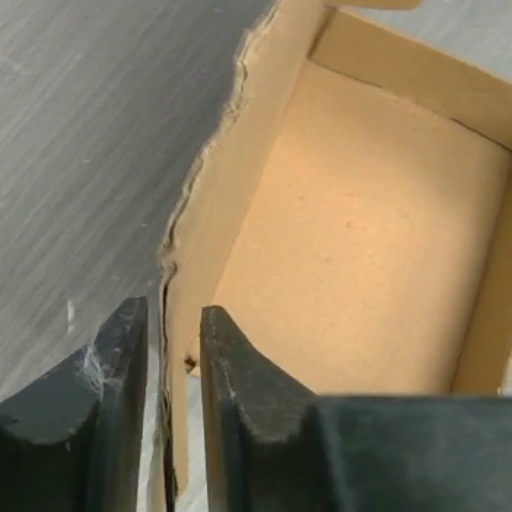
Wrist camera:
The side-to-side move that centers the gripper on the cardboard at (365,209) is 13.8 centimeters to the right.
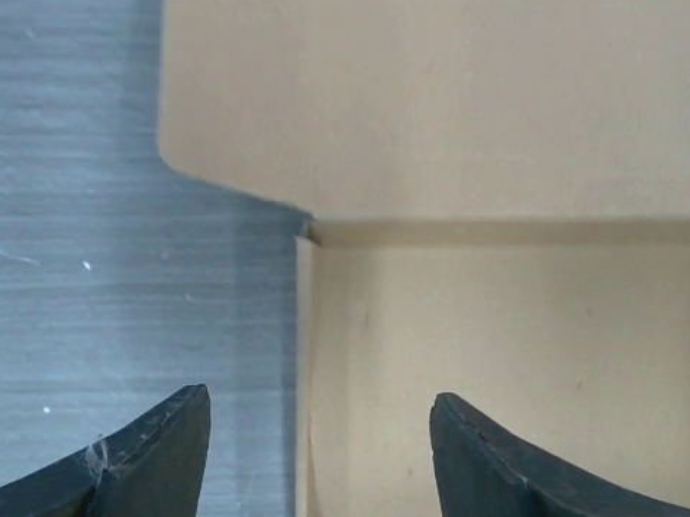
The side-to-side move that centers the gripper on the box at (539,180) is 8.7 centimeters to the right.
